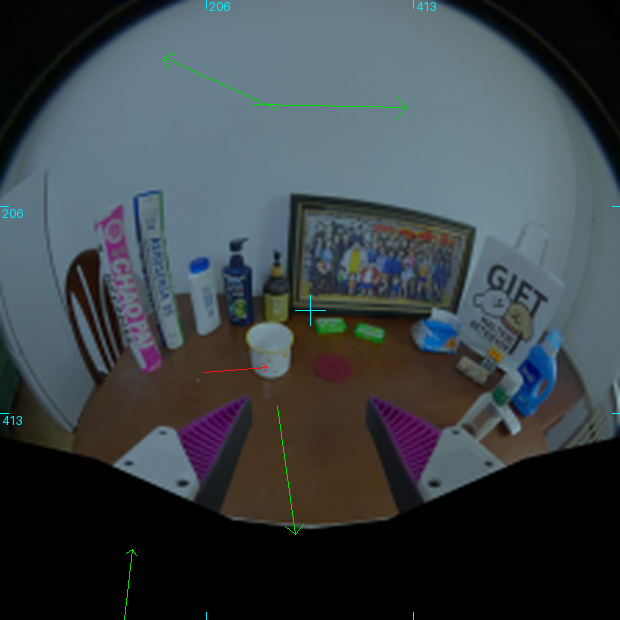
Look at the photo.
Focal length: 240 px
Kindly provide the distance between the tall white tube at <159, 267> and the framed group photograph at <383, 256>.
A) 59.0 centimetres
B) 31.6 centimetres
A
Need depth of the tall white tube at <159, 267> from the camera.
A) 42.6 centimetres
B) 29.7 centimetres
A
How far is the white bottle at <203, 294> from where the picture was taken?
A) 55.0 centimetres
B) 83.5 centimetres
A
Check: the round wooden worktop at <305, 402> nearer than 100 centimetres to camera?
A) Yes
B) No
A
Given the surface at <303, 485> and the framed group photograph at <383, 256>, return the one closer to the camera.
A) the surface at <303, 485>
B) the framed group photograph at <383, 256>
A
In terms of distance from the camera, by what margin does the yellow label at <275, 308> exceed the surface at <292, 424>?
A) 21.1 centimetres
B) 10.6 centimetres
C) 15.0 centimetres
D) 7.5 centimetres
A
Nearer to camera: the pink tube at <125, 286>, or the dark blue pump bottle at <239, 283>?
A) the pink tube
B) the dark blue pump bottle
A
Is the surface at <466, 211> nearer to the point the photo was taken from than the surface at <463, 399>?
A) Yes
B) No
B
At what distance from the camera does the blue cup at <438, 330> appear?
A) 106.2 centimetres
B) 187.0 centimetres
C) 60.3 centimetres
C
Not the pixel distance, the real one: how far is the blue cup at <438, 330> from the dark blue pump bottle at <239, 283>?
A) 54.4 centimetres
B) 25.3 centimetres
A
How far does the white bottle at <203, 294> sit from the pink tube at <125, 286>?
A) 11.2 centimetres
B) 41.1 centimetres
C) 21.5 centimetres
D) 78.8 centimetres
C
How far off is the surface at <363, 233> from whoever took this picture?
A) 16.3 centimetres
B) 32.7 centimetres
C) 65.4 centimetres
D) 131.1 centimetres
C
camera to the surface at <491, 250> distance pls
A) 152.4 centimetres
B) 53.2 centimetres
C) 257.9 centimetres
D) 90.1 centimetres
B
